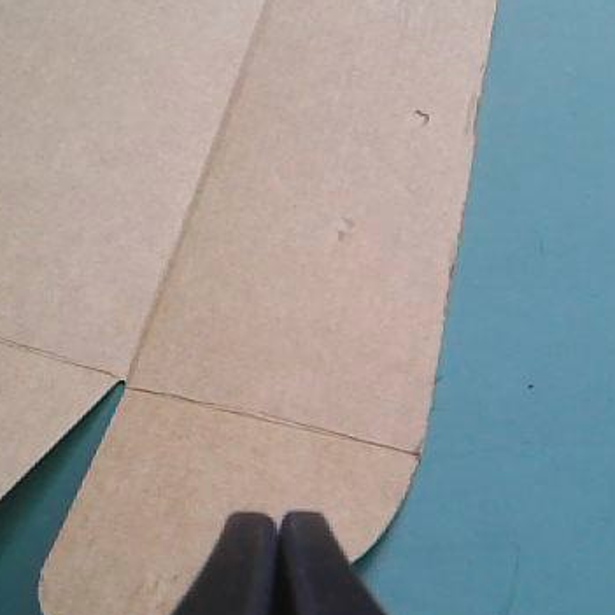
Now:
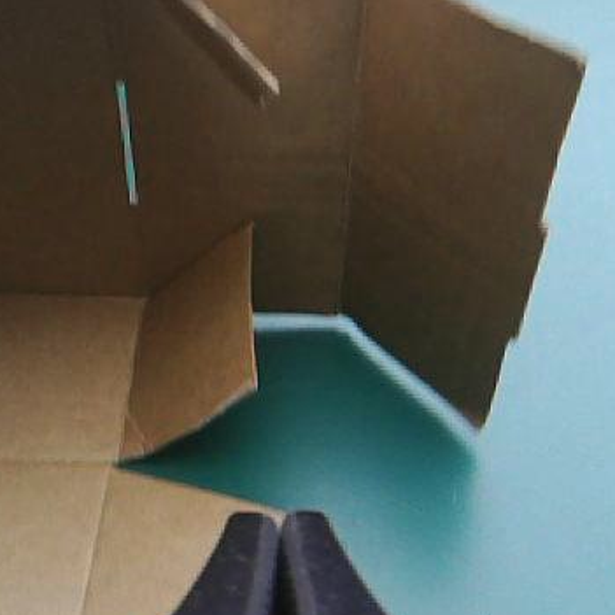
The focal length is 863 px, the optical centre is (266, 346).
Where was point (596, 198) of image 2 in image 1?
out of view
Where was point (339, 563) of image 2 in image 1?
on the gripper
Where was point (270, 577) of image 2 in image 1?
on the gripper
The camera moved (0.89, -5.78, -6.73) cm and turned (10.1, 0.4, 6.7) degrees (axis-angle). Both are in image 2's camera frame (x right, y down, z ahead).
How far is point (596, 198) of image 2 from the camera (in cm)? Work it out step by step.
In image 1: out of view, so can't triangulate
Depth by eye ≈ 49.3 cm
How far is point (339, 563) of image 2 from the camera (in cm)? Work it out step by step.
In image 1: it moves with the camera, so can't triangulate
Depth by eye ≈ 10.2 cm
